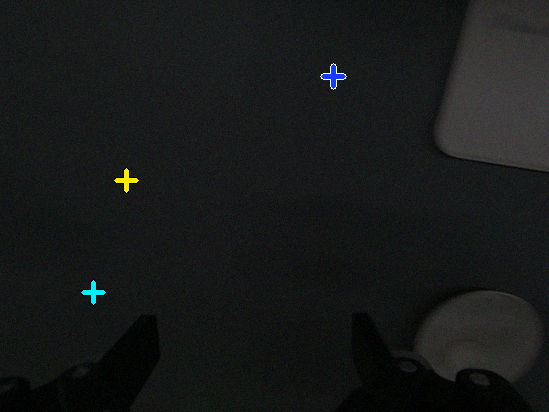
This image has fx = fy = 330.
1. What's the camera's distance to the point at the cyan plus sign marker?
51.2 cm
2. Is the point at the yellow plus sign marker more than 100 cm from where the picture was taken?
no
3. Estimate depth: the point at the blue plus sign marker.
43.4 cm
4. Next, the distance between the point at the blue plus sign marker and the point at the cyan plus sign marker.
47.5 cm
